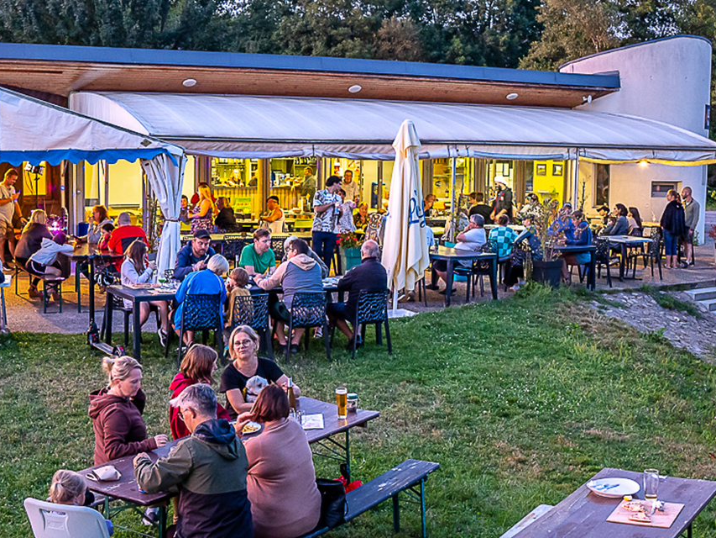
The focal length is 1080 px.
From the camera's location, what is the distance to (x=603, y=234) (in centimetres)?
1607

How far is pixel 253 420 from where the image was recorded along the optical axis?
463 centimetres

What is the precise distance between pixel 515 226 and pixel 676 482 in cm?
1216

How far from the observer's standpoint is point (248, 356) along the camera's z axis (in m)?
6.17

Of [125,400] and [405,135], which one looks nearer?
[125,400]

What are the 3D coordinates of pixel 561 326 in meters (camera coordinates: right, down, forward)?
(2.17, 0.62, 11.62)

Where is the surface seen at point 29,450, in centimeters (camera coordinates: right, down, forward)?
(-208, 114, 676)

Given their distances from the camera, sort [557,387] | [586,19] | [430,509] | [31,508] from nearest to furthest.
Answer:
1. [31,508]
2. [430,509]
3. [557,387]
4. [586,19]

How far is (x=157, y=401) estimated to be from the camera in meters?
8.05

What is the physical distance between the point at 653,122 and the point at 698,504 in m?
17.2

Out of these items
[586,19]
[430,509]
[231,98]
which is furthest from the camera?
[586,19]

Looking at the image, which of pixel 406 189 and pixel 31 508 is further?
pixel 406 189

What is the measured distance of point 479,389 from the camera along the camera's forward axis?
28.8ft

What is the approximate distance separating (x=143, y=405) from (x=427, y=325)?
6061mm

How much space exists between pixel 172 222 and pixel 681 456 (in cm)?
650

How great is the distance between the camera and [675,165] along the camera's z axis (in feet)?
67.4

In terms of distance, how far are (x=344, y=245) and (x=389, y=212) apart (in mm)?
2292

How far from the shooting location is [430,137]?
1629 centimetres

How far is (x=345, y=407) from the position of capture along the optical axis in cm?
583

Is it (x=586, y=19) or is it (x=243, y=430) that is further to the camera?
(x=586, y=19)

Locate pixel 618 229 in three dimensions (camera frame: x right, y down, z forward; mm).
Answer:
(3790, -581, 15845)

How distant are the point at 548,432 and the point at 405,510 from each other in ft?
6.78

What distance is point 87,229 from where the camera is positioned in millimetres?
13616
